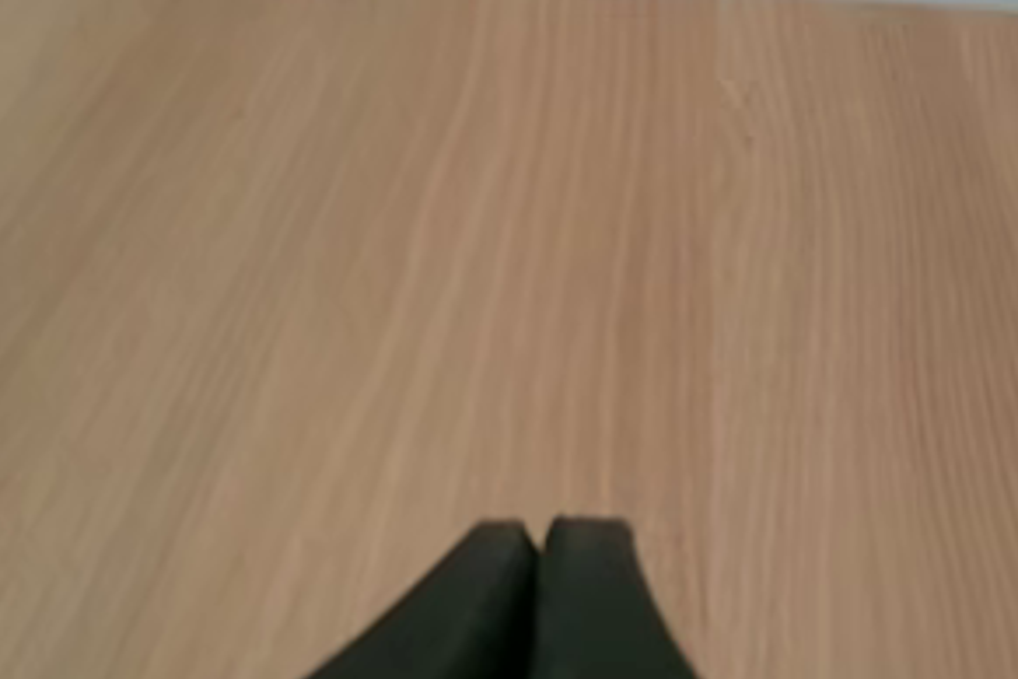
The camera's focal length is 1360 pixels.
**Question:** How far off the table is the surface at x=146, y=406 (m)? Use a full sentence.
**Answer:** Relative to the table, the height of the surface at x=146, y=406 is 0.000 meters.

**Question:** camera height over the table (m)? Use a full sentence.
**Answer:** The camera is 0.224 meters above the table.

